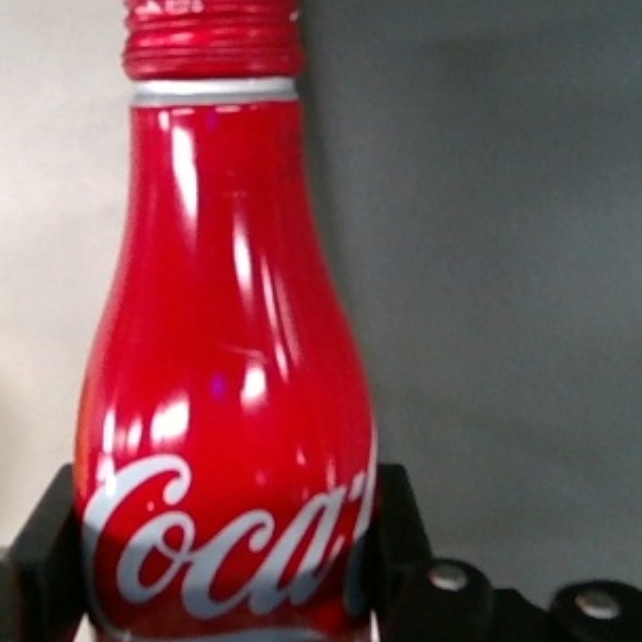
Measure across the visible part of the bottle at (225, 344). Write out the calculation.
Real size: about 4.0 cm
Endpoints: (93, 344), (353, 344)
Apparent size = 353 - 93 = 260 px
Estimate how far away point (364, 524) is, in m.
0.126
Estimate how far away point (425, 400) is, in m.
0.254
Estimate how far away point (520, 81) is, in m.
0.237
